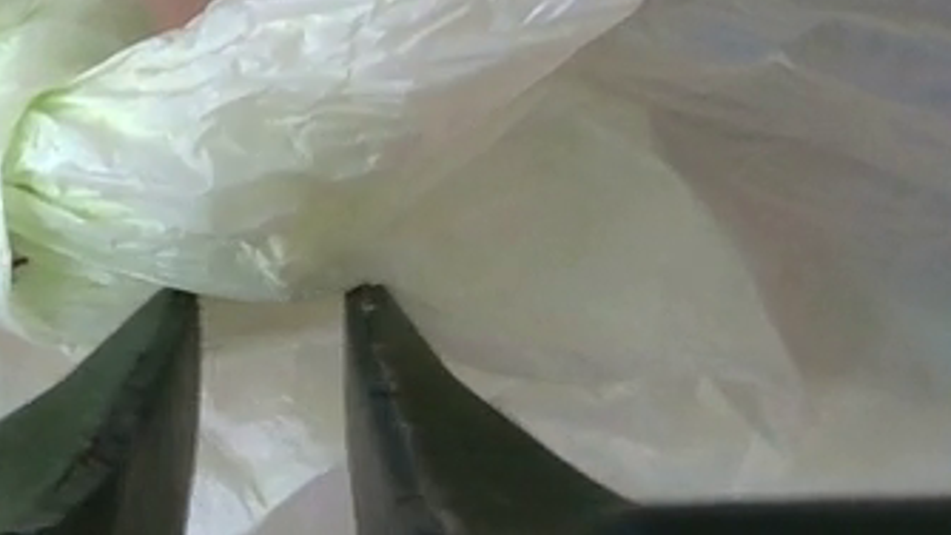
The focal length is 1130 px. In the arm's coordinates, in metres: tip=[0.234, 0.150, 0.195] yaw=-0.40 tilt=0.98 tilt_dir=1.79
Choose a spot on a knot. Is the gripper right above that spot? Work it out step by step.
Knot: at (78, 183)
Where the gripper would land: (566, 218)
Error right in the picture ≈ -0.007 m
Error up in the picture ≈ 0.020 m
Picture right, in the arm's axes = (cos(yaw), sin(yaw)) = (cos(-0.40), sin(-0.40)) = (0.921, -0.389)
Picture up, in the arm's axes = (-sin(yaw), cos(yaw)) = (0.389, 0.921)
Move = error right × picture right + error up × picture up = -0.007 × (0.921, -0.389) + 0.020 × (0.389, 0.921) = (0.001, 0.021) m
Target = tip + move = (0.234, 0.150) + (0.001, 0.021) = (0.235, 0.171) m
Length of the move = √(0.001² + 0.021²) = 0.021 m
Lined up (within 0.02 m)? 0.021 ≥ 0.02, so no
